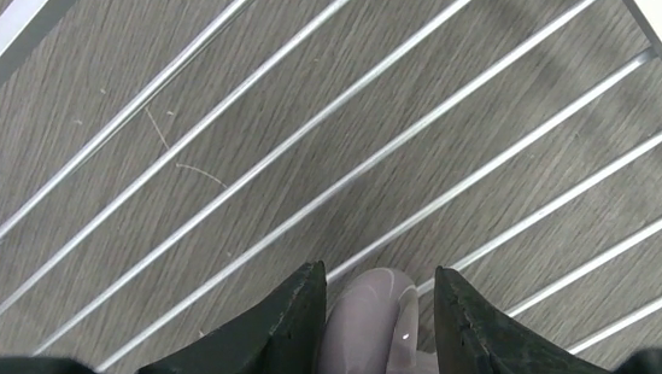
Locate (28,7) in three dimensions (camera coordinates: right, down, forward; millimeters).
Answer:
(-79, -47, 147)

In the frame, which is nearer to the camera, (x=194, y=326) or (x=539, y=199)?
(x=539, y=199)

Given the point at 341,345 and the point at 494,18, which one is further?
the point at 494,18

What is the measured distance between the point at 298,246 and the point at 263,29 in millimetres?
97

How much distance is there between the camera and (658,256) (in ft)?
0.647

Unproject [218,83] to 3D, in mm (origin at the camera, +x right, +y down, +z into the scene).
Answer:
(-49, -45, 239)

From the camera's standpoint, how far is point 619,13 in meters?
0.185

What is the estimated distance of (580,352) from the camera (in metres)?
0.215

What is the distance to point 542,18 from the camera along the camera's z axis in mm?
193

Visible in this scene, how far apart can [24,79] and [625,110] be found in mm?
272

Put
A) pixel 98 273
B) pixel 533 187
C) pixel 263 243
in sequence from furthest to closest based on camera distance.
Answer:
pixel 98 273 > pixel 263 243 > pixel 533 187

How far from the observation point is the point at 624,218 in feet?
0.652

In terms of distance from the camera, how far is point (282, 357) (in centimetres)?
8.7

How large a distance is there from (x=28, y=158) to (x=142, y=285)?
85 mm

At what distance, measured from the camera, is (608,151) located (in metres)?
0.196

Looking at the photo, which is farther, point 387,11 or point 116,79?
point 116,79

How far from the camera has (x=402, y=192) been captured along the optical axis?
0.735ft

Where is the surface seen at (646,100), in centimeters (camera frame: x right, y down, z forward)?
(12.1, -3.3, 18.8)

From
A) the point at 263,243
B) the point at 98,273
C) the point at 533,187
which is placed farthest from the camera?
the point at 98,273

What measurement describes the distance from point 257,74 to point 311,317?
0.098 m

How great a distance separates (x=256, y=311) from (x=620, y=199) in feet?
0.530

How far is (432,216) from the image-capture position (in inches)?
8.76

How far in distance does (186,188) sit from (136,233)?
3.8 centimetres
